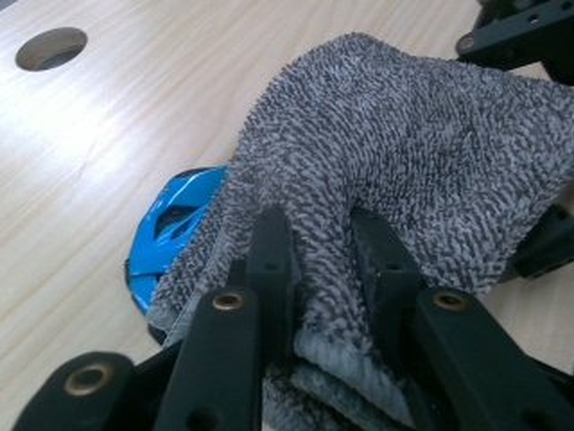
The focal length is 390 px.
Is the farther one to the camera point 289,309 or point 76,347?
point 76,347

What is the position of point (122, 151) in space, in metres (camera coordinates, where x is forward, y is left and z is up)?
(0.205, 0.087, 0.034)

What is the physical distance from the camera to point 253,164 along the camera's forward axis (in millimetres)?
119

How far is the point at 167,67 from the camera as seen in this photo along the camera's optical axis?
242 millimetres

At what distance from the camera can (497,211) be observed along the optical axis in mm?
97

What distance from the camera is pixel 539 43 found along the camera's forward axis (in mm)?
148

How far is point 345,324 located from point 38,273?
0.15 meters

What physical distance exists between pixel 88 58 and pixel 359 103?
0.21 metres

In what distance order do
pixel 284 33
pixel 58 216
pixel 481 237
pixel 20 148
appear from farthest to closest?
pixel 284 33 > pixel 20 148 > pixel 58 216 > pixel 481 237

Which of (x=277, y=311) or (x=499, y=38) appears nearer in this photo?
(x=277, y=311)

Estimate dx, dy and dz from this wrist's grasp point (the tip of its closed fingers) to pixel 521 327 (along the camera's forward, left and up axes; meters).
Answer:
(0.029, -0.078, -0.033)

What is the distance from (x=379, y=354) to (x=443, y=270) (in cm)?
2.9

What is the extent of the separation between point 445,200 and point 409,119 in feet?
0.09

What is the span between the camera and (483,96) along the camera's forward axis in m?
0.12

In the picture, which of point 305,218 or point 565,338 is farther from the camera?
point 565,338

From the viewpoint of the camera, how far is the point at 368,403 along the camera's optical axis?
0.255ft

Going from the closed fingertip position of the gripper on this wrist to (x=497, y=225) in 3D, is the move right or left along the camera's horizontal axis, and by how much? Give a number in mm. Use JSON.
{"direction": "right", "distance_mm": 44}

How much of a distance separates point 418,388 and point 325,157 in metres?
0.06

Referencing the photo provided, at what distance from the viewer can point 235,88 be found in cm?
22.6

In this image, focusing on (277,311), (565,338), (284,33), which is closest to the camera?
(277,311)

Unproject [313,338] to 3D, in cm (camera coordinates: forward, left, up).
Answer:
(7.6, -0.5, -2.4)

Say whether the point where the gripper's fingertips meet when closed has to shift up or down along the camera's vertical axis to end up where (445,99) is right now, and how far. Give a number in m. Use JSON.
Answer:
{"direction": "up", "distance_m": 0.044}

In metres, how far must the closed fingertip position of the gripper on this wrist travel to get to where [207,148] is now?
0.11

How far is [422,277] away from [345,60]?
0.10 m

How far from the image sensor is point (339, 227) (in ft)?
0.30

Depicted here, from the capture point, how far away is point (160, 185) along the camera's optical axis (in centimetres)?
19.1

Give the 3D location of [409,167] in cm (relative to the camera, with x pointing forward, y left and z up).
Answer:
(10.6, -3.3, 1.3)
